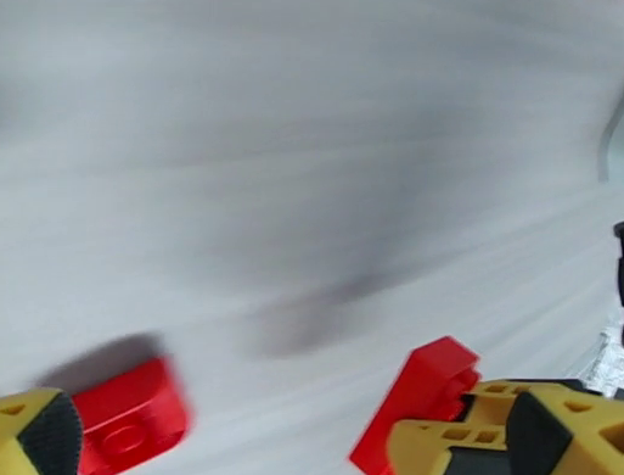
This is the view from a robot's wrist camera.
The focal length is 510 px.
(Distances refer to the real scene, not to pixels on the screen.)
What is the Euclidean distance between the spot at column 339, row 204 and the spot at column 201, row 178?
Just about 67 millimetres.
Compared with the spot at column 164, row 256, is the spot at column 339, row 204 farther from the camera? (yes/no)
yes
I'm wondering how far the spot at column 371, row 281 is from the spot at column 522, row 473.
My estimate is 163 millimetres.
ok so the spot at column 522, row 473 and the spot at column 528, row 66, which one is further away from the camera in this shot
The spot at column 528, row 66 is farther.
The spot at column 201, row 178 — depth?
It's about 174 millimetres away.
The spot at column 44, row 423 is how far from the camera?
Around 79 millimetres.
